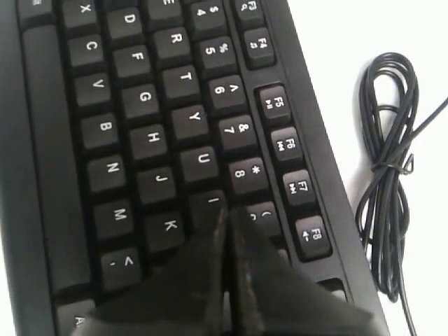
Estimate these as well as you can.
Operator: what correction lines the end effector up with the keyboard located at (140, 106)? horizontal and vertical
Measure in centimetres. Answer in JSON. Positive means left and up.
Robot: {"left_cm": 3.7, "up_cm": 4.2}
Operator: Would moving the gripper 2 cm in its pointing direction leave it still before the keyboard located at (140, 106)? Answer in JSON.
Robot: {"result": true}
